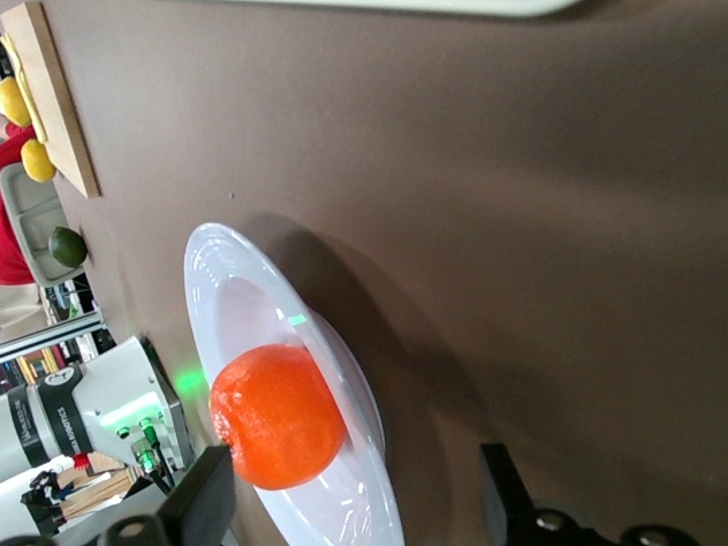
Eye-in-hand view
what is distance of point (528, 475) to the camera
Report lengths in m.
0.175 m

Range to point (542, 381) in m?
0.156 m

I want to know how far point (54, 97) is from point (542, 381). Report lengths in m.
0.726 m

How far does point (54, 97) lie from the point of view of this shot in m?
0.671 m

What distance is point (119, 531) from the camera at in m?
0.110 m

What's the z-distance of point (228, 120) from the camera in m?
0.287 m

Distance of point (136, 137) from the lens in m?
0.461 m

